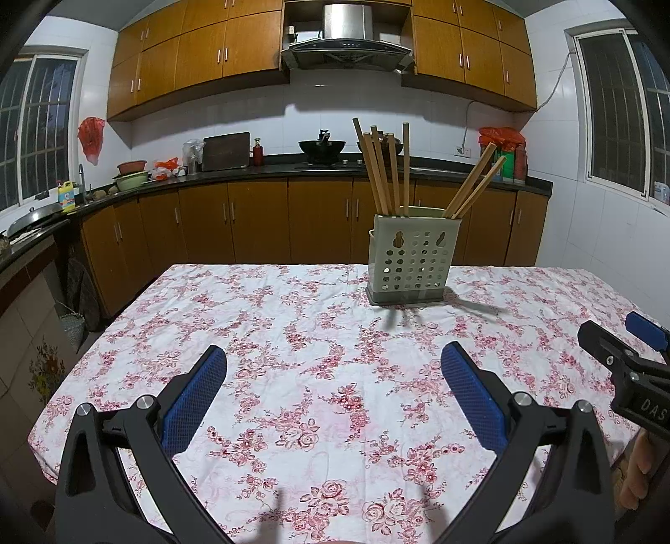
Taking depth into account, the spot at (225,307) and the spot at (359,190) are 1.24 meters apart.
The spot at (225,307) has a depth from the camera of 0.39 meters.
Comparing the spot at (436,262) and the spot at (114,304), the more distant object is the spot at (114,304).
